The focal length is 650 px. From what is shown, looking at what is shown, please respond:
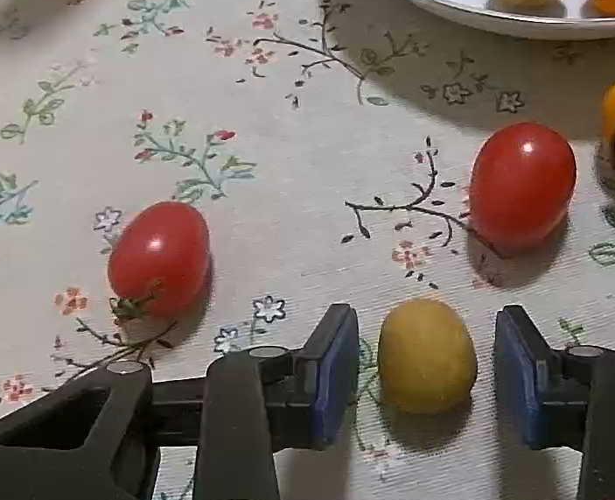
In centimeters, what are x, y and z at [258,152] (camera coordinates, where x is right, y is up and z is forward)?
(-1.7, 3.2, 21.8)

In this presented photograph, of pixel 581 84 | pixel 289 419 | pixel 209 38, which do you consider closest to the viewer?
pixel 289 419

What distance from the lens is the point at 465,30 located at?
0.23m

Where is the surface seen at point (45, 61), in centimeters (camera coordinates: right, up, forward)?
(-11.8, 7.7, 26.3)

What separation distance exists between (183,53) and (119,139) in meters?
0.05

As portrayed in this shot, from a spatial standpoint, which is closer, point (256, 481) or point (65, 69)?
point (256, 481)

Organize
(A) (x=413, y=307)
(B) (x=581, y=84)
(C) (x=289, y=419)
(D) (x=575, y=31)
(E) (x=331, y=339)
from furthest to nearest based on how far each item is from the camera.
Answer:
(B) (x=581, y=84) > (D) (x=575, y=31) > (A) (x=413, y=307) > (E) (x=331, y=339) > (C) (x=289, y=419)

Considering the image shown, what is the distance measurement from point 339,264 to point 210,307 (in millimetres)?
40

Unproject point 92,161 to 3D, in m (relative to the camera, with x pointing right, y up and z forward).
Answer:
(-0.079, 0.030, 0.228)

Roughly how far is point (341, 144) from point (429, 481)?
0.11 m

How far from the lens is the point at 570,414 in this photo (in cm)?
10.0

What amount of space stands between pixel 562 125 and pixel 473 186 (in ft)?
0.17

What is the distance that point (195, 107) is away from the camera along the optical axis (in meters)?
0.23

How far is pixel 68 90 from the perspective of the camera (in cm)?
25.0

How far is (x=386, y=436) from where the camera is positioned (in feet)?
0.53

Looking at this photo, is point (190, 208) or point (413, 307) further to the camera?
point (190, 208)

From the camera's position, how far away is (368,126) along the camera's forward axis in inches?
8.51

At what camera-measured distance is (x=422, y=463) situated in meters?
0.16

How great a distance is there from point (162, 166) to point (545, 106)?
132mm

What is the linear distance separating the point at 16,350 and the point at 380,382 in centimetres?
11.3

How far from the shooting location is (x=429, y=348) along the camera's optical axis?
5.88 inches

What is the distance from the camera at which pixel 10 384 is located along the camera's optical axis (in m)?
0.18

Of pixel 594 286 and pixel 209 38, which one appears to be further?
pixel 209 38
